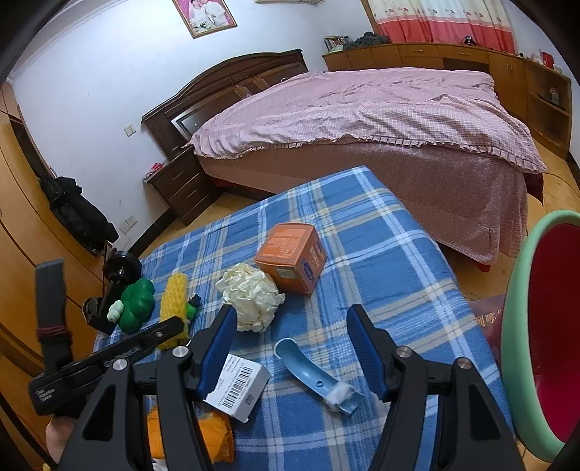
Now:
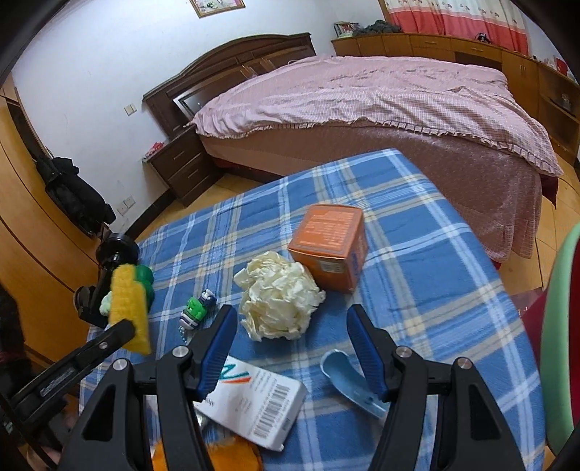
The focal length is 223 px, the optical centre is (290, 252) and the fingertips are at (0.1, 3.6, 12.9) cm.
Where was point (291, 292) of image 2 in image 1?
[252, 293]
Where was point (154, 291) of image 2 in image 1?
[154, 300]
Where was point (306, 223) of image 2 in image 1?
[269, 240]
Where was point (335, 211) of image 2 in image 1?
[292, 229]
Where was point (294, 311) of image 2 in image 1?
[256, 308]
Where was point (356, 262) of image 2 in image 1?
[309, 269]
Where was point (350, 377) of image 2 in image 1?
[304, 363]
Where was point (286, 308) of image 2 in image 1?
[248, 305]
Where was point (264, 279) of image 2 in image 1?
[232, 283]
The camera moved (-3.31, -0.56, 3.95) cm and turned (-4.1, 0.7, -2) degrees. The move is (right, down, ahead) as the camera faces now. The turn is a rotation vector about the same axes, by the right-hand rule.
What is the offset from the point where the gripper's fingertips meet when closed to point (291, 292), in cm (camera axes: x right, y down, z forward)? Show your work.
Same point in image 1: (252, 293)
Lens distortion: small
With the camera's turn undone = (252, 293) rotated by (4.1, -0.7, 2) degrees = (248, 275)
Shift in x = 248 − 291 = -43 px
Pixels from centre = 248 − 290 = -42 px
Depth = (focal length × move right − pixels from centre × move ahead) ÷ shift = (223 × (-3.31) − (-42) × 3.95) ÷ (-43) = (-738.13 − (-165.9)) ÷ (-43) = -572.23 ÷ (-43) = 13.3 cm
Right of the camera = (x − centre x) × depth ÷ focal length = (291 − 290) × 13.3 ÷ 223 = 0.1 cm
Down from the camera = (y − centre y) × depth ÷ focal length = (292 − 252) × 13.3 ÷ 223 = 2.4 cm
From the fingertips = (right, down, depth) − fingertips = (0.1, 2.4, 13.3) − (0.1, 3.6, 12.9) = (0.0, -1.2, 0.4) cm
Is that point where the fingertips would close? maybe
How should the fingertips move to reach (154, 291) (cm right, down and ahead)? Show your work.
Same point in image 1: (154, 300)
Lens distortion: too large to triangulate
Depth ≈ 24.9 cm
Right of the camera ≈ -17.9 cm
Down from the camera ≈ 5.1 cm
From the fingertips = (right, down, depth) − fingertips = (-17.9, 5.1, 24.9) − (0.1, 3.6, 12.9) = (-18.0, 1.5, 12.0) cm
Is that point where the fingertips would close? no
